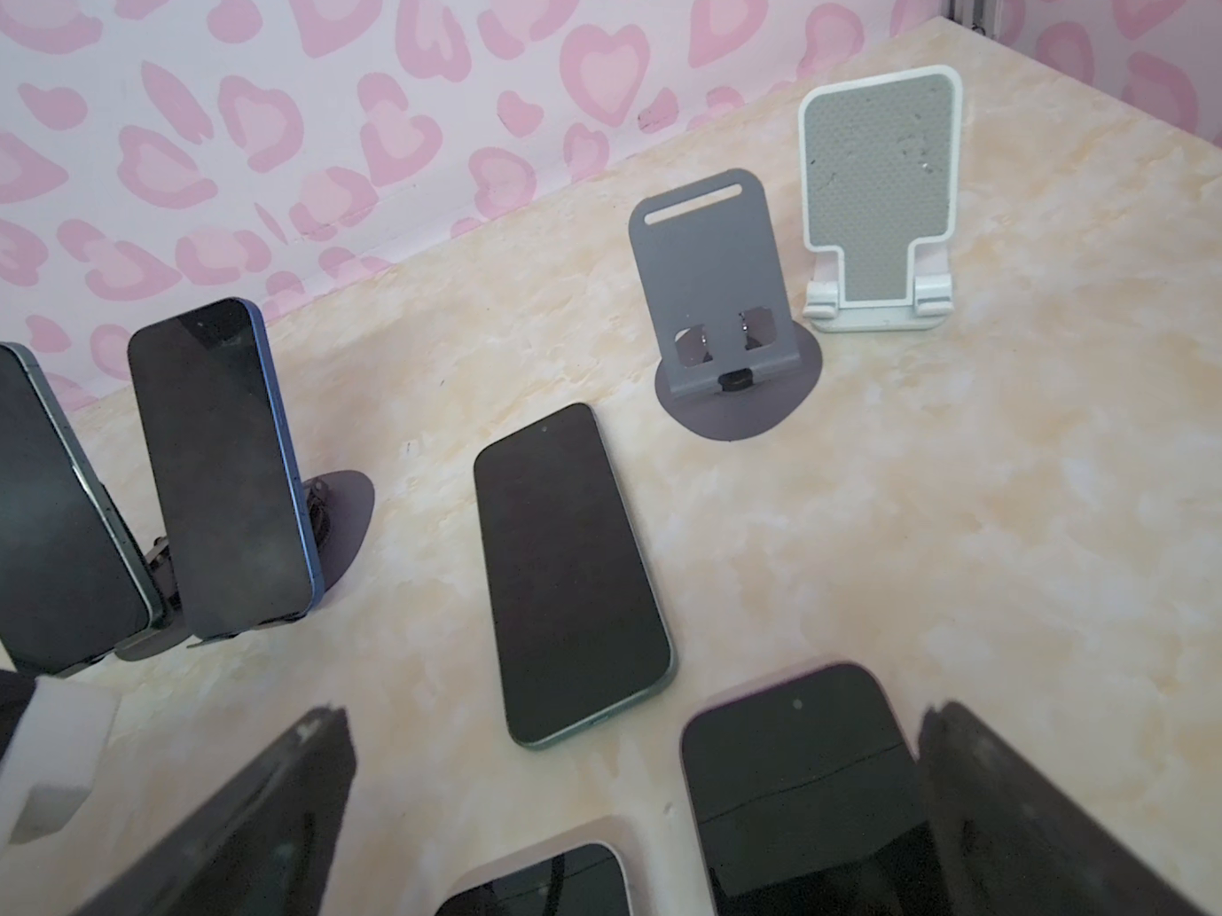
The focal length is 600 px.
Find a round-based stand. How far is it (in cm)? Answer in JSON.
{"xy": [345, 501], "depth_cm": 34.6}
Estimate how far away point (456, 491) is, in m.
0.325
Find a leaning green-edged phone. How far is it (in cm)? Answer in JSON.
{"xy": [15, 512], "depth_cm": 28.3}
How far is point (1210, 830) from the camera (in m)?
0.159
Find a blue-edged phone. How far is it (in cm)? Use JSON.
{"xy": [216, 465], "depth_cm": 28.6}
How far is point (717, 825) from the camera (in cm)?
18.7
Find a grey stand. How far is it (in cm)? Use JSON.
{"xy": [724, 299], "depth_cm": 25.7}
